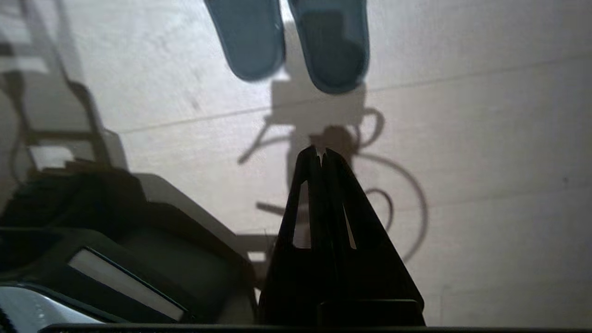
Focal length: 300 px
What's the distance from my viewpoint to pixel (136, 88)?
41.4 cm

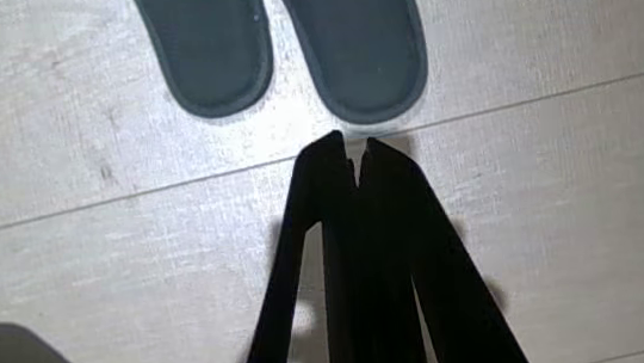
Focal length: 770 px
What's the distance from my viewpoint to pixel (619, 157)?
56.4 cm

